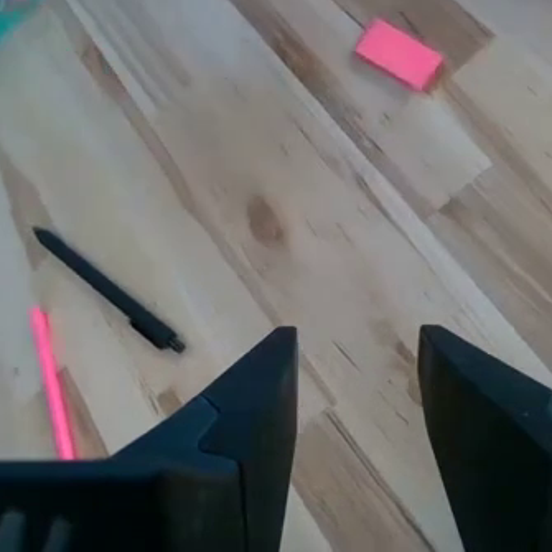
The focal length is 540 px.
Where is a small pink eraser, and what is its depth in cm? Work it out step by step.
Pixel: (386, 48)
Endpoints: (388, 72), (410, 37)
Apparent span = sqrt((410 - 388)**2 + (72 - 37)**2) = 41 px
Actual span ~ 2.1 cm
Distance = focal length * actual span / apparent span = 540 * 2.1 / 41 = 27.7 cm
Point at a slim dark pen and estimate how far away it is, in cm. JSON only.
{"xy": [155, 330], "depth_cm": 30.2}
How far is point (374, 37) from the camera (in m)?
0.29
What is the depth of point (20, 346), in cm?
34.2
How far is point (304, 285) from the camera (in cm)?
28.0
